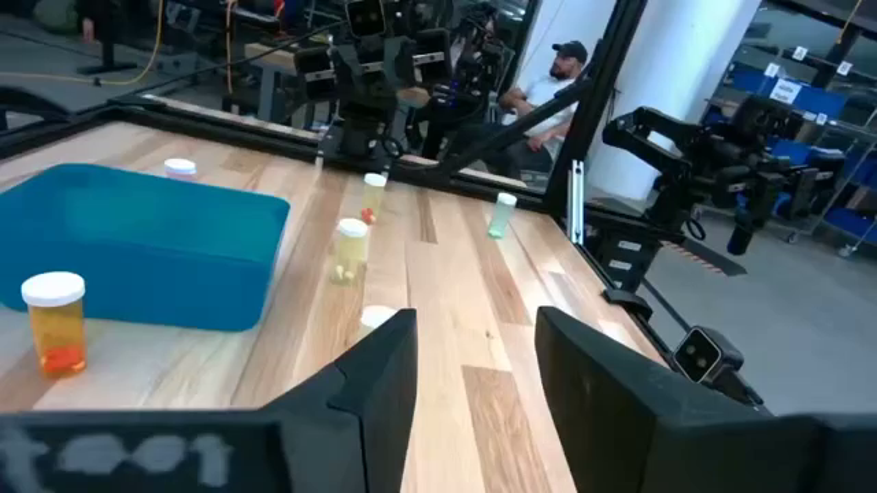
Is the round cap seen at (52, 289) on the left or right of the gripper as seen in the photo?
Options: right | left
left
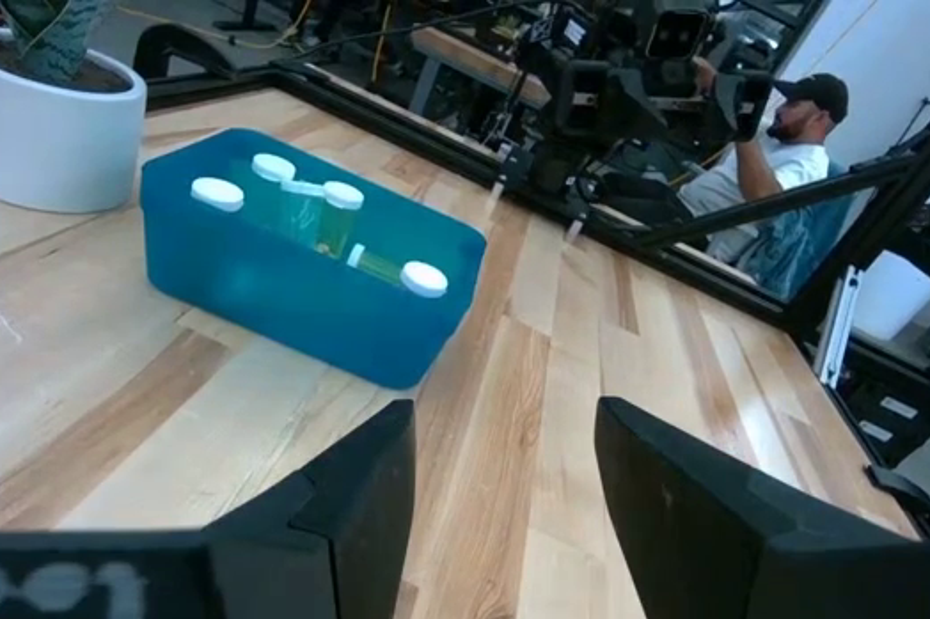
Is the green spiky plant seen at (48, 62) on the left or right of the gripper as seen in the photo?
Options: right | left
left
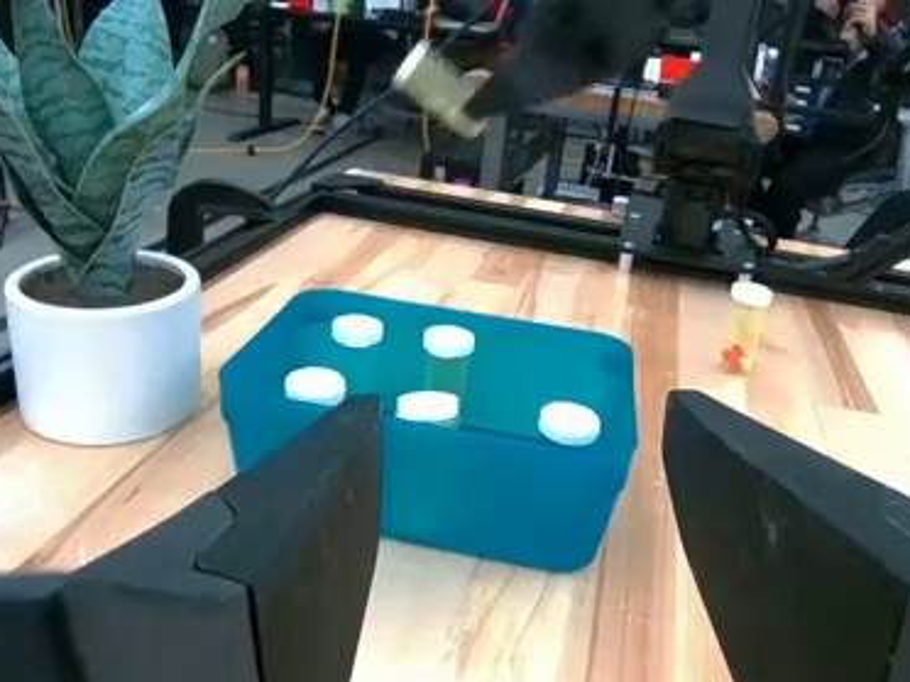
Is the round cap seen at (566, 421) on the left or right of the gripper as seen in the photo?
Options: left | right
right
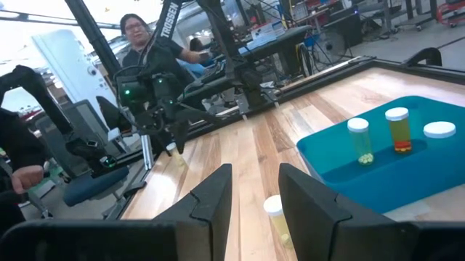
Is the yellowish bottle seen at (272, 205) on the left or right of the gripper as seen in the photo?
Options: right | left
right
